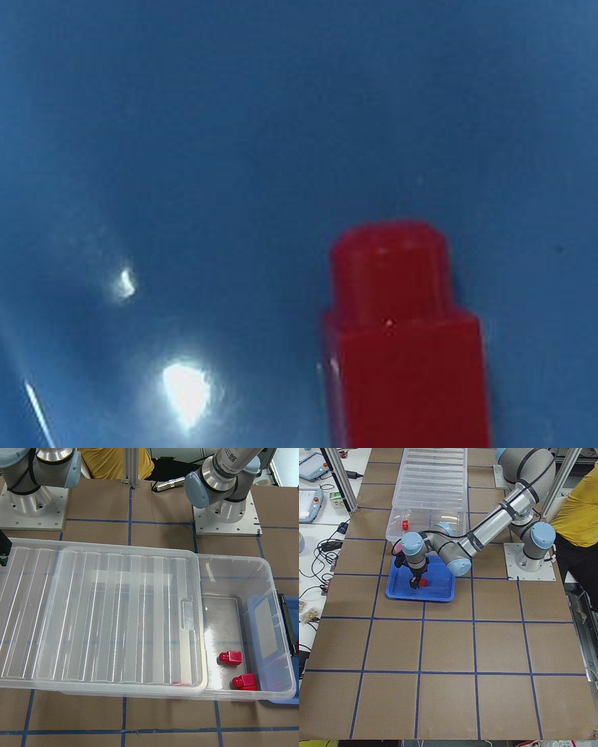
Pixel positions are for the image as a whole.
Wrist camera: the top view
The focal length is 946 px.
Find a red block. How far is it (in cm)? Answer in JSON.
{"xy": [409, 379], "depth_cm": 20.1}
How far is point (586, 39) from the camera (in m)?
0.227
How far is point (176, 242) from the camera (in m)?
0.222
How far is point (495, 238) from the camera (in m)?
0.231
